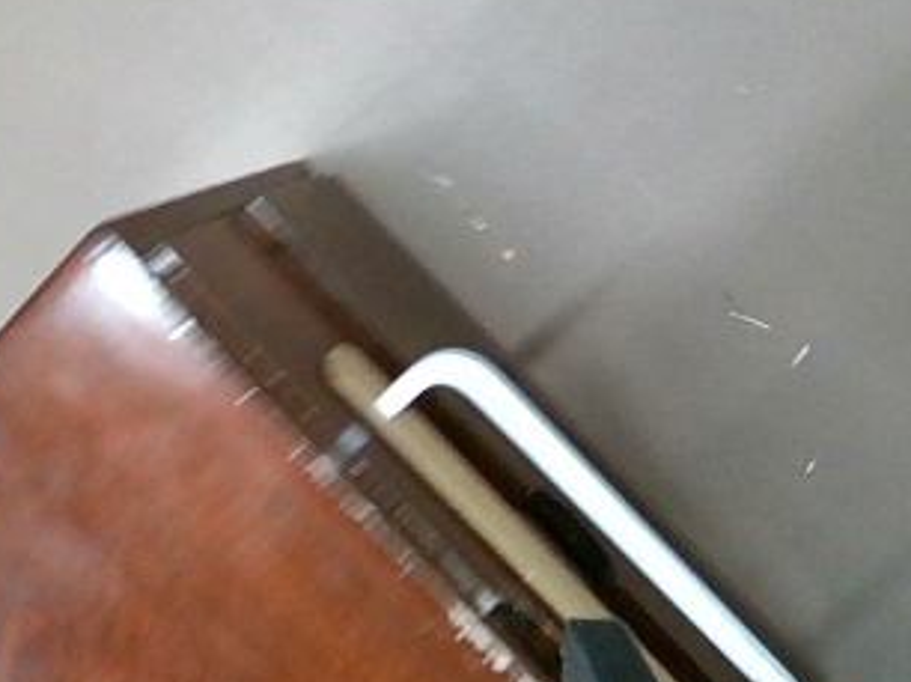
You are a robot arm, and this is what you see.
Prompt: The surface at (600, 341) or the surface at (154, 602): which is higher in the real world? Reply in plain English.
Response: Of the surface at (600, 341) and the surface at (154, 602), the surface at (154, 602) is higher.

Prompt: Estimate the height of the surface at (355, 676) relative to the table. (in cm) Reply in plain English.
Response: Relative to the table, the height of the surface at (355, 676) is 21 centimetres.

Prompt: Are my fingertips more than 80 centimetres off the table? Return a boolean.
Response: False.

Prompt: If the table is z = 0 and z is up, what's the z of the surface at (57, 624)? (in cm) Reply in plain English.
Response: Measured up from the table, the surface at (57, 624) is at 21 centimetres.

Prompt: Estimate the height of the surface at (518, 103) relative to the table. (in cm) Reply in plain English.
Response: The surface at (518, 103) is 0 centimetres above the table.

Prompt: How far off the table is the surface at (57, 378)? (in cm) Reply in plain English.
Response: Measured up from the table, the surface at (57, 378) is at 21 centimetres.

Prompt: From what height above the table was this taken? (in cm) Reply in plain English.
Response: The lens's height over the table is 50 centimetres.

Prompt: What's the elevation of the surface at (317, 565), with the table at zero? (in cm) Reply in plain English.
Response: The surface at (317, 565) is 21 centimetres above the table.

